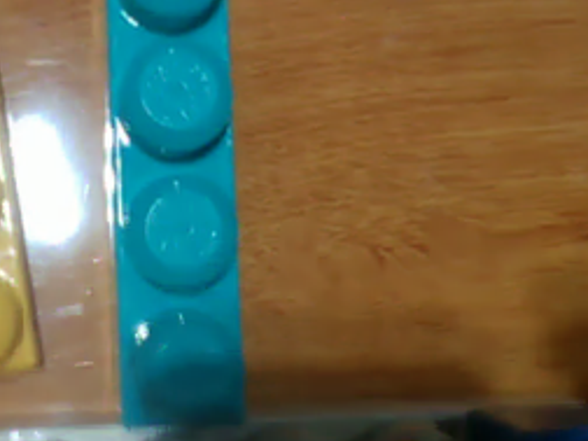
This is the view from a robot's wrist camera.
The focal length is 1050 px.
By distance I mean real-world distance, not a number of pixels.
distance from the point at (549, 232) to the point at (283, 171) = 0.079 meters
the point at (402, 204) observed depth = 0.312 meters
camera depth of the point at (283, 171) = 0.307 meters
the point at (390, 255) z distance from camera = 0.311 meters
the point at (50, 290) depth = 0.292 meters
